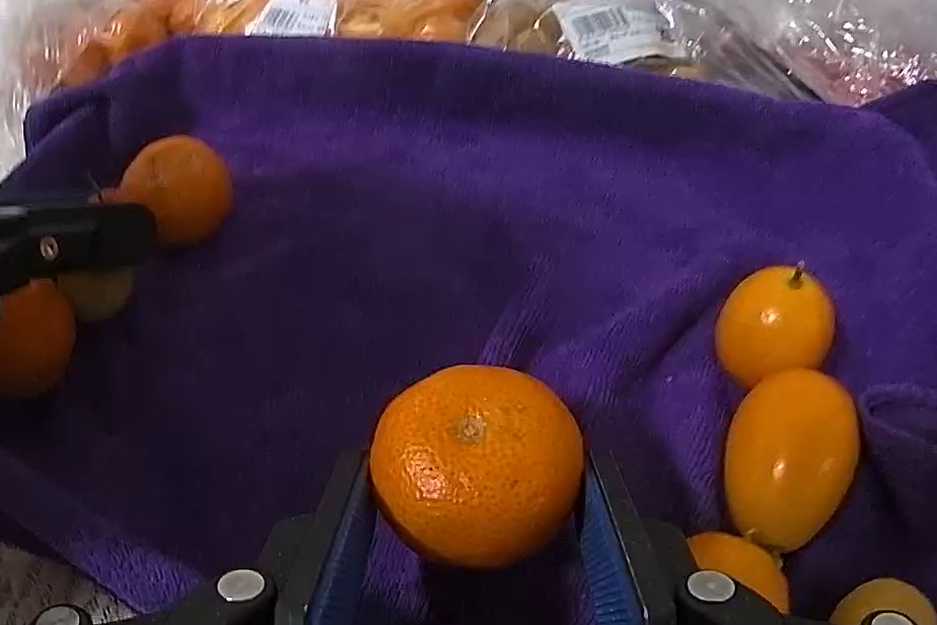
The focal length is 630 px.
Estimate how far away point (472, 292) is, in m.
0.182
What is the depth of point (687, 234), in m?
0.198
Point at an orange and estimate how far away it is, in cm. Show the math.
Pixel: (477, 454)
Endpoints: (370, 454), (581, 477)
Span in pixels = √((581 - 370)² + (477 - 454)²) = 212 px
Actual span ≈ 3.8 cm
Distance = focal length · actual span / span in pixels = 630 · 3.8 / 212 = 11.3 cm
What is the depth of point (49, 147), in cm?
20.8
